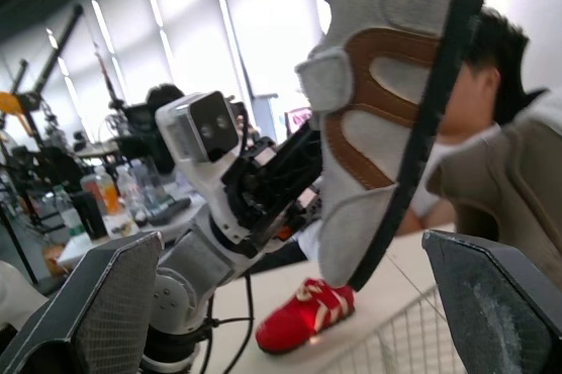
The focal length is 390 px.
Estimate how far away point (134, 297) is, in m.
0.085
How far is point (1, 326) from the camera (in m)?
0.315
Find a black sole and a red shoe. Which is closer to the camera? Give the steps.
Black sole: at (410, 175), depth: about 18.2 cm
Red shoe: at (318, 306), depth: about 55.8 cm
Comparison: 18.2 < 55.8
Closer to the camera: black sole
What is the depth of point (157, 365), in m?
0.355
